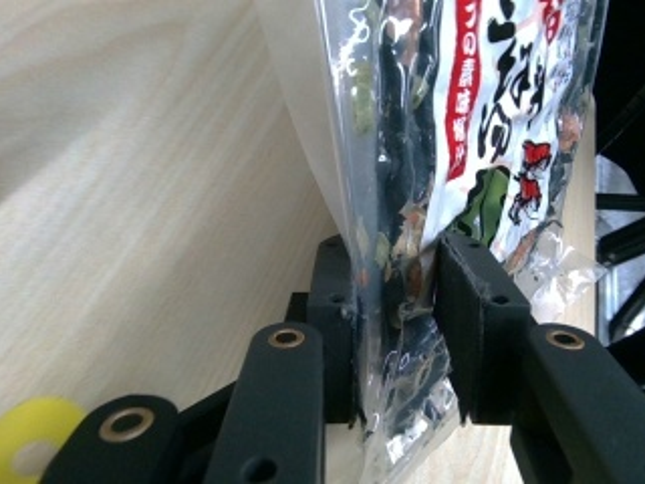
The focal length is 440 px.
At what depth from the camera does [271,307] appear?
14.5cm

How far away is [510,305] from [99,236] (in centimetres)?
11.5

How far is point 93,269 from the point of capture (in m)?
0.129

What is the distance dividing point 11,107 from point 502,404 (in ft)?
0.508

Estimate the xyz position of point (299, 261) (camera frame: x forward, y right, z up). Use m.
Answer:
(0.156, -0.008, -0.007)

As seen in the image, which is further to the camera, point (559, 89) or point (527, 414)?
point (559, 89)

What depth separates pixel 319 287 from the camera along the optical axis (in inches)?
3.33

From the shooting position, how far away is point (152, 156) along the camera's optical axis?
0.150 m

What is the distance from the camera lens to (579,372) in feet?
0.191

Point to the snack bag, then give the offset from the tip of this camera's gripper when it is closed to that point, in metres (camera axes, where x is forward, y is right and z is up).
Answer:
(458, 122), offset (-0.016, 0.011, 0.034)

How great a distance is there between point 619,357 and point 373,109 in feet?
1.416

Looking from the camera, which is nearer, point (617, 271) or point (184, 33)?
point (184, 33)

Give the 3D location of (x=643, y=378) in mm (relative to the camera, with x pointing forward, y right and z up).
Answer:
(370, 291, -124)

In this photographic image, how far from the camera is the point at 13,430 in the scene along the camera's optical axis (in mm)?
90

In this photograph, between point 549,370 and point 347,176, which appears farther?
point 347,176

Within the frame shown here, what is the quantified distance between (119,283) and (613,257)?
1.600 metres

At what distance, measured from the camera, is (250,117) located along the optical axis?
173 mm

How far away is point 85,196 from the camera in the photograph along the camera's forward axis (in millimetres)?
136
